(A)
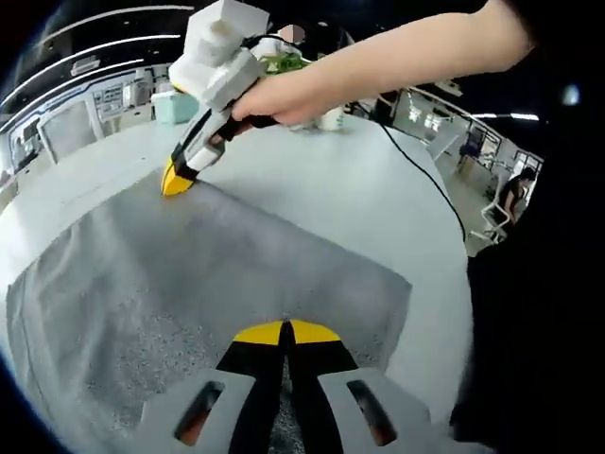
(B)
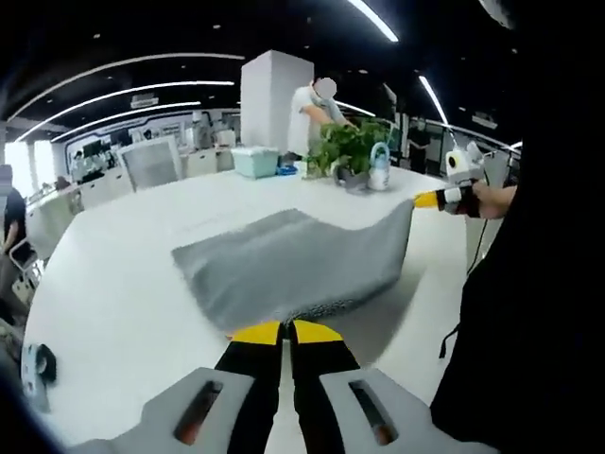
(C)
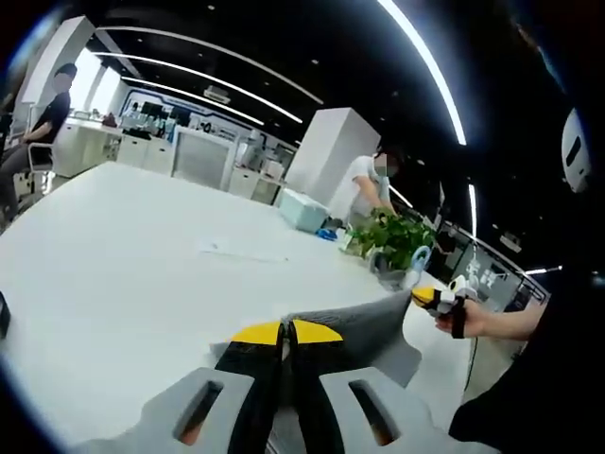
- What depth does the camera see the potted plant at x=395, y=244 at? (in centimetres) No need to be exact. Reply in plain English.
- Maybe 76 centimetres.
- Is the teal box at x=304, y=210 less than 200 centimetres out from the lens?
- Yes.
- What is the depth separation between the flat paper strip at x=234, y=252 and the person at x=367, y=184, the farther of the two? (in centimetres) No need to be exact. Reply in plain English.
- 103 centimetres more distance.
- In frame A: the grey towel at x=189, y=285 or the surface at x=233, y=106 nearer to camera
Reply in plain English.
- The grey towel at x=189, y=285 is nearer.
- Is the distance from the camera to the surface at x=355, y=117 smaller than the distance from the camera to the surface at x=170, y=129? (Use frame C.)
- Yes.
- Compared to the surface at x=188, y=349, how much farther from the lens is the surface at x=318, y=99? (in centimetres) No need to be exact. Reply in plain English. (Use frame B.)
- 124 centimetres farther.
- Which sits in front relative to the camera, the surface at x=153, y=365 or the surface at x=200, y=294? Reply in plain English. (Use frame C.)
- Going with the surface at x=153, y=365.
